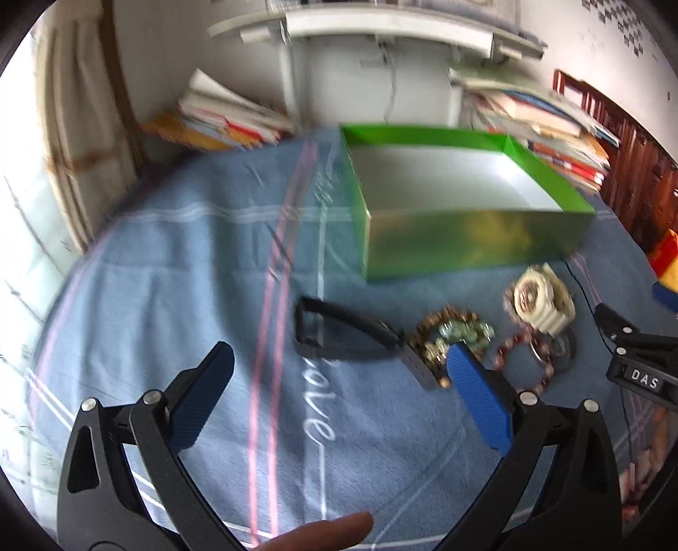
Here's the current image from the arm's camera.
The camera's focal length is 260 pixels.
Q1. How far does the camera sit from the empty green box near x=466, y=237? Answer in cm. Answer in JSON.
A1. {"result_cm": 19.7}

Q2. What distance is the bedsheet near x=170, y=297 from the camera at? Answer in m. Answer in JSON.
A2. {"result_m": 0.216}

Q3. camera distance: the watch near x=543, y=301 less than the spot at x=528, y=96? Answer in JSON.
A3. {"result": true}

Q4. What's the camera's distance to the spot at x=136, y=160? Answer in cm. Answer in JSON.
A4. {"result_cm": 35.6}

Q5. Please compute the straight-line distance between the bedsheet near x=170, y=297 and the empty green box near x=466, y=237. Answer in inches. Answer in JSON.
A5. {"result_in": 10.9}

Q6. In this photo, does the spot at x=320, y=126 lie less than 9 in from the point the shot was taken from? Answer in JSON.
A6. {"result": false}

